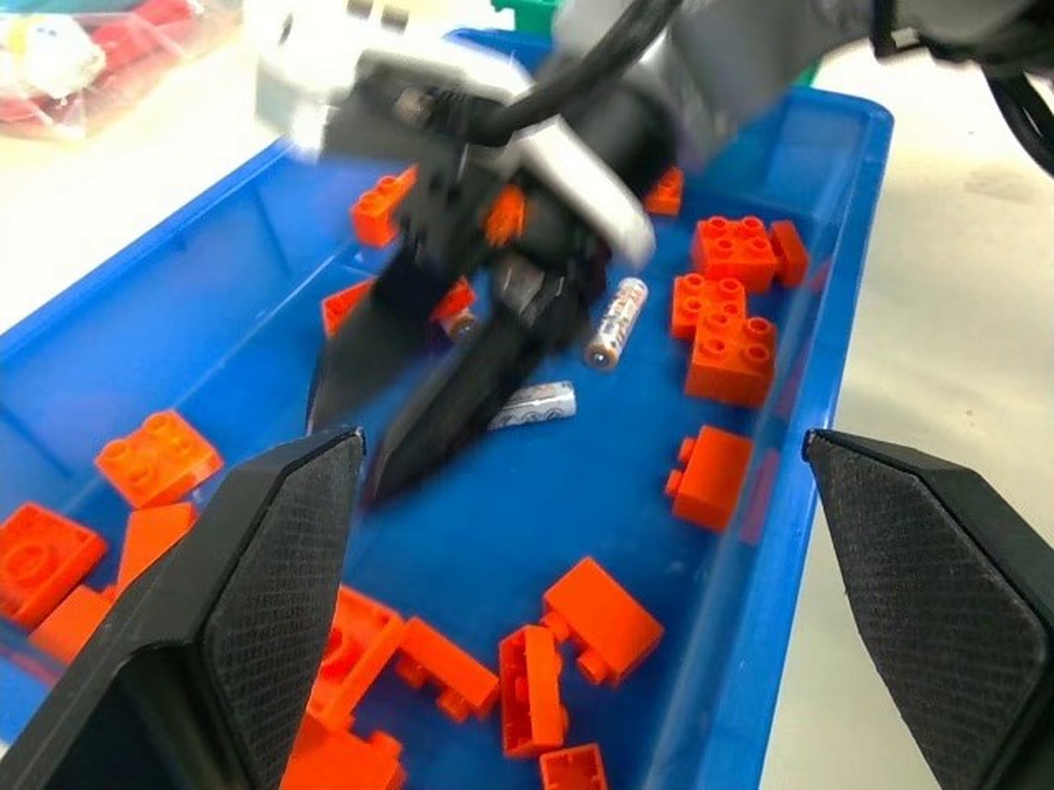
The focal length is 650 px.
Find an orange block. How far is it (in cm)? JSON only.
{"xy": [590, 609], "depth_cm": 17.6}
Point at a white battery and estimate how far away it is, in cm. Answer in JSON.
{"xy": [605, 346], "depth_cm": 24.5}
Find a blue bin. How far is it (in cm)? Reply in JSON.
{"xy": [200, 321], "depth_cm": 25.4}
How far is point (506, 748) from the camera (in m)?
0.161
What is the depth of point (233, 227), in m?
0.255
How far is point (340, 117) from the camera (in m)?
0.139
